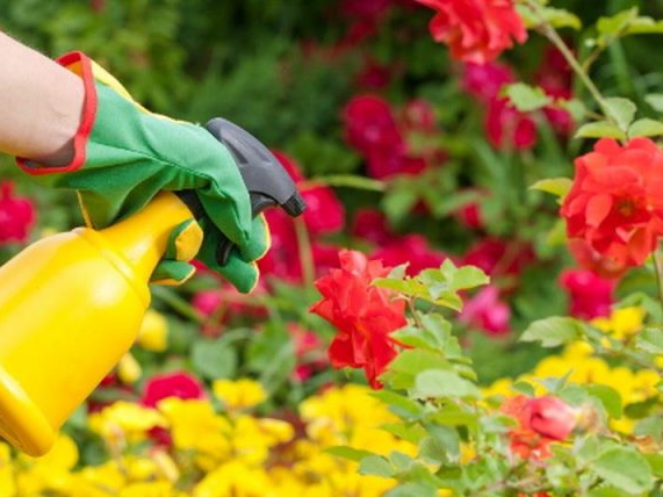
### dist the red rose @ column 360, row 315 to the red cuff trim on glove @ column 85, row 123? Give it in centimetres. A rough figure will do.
22 cm.

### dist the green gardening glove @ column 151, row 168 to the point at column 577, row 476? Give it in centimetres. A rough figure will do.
37 cm.

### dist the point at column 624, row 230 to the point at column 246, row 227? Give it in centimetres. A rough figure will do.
27 cm.

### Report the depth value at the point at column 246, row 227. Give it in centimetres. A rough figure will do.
147 cm.

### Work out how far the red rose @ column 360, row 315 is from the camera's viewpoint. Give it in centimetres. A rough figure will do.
141 cm.

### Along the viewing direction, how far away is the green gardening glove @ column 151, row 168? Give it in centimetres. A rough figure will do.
142 cm.

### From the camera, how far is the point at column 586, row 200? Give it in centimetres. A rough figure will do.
150 cm.

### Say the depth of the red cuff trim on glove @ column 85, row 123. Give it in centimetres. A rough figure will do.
139 cm.

